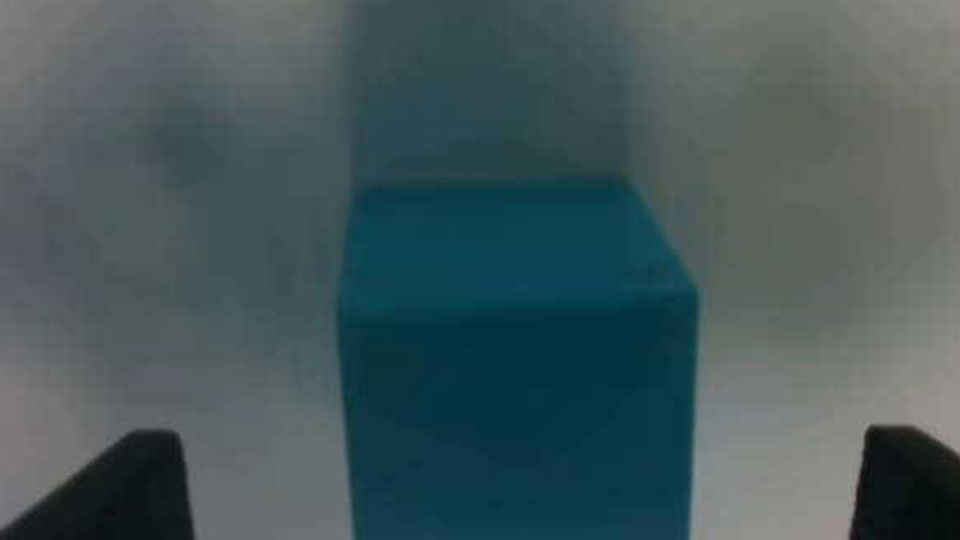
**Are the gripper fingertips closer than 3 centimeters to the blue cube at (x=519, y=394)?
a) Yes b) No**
a)

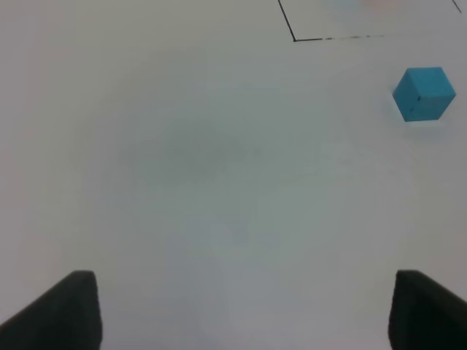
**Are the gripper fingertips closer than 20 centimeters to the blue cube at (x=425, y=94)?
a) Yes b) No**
b)

